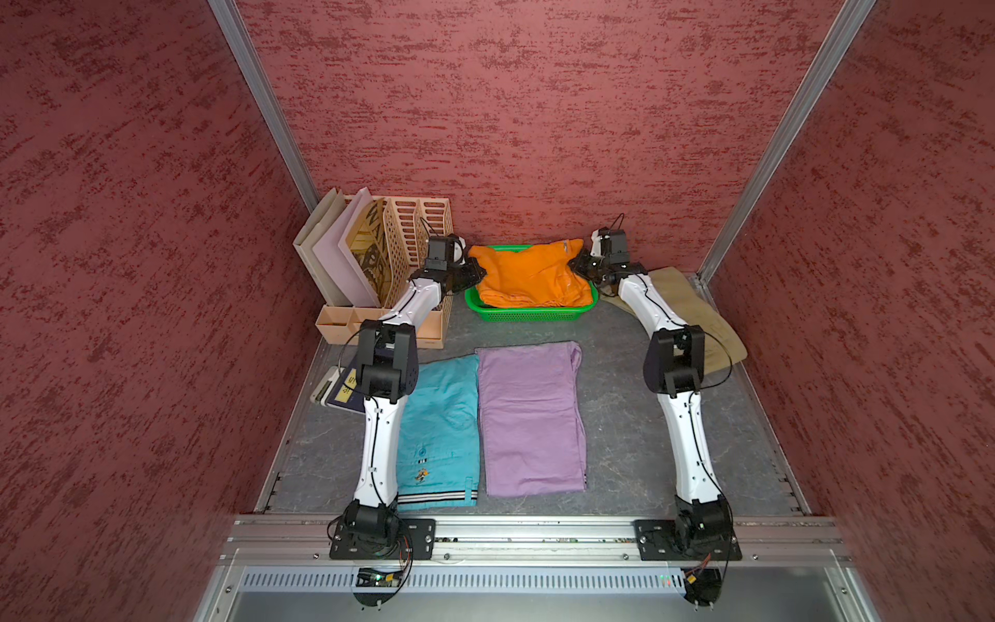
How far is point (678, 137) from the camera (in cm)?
91.7
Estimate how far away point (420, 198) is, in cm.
104.2
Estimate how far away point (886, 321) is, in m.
0.672
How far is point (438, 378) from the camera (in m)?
0.958
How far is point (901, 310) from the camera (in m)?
0.645
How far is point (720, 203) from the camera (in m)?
1.069
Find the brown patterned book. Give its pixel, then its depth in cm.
(366, 243), 99.8 cm
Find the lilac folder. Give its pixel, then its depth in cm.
(353, 288), 97.5 cm
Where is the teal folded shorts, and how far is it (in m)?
(438, 462), 0.823 m
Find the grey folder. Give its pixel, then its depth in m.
(304, 244), 0.865 m
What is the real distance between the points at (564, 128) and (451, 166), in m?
0.297
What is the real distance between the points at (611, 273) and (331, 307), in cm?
73.9
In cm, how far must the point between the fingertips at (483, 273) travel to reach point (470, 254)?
8.4
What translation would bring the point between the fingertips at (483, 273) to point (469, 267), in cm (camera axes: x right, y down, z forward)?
-3.0, -0.7, -10.1
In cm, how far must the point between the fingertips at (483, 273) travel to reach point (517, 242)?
18.2
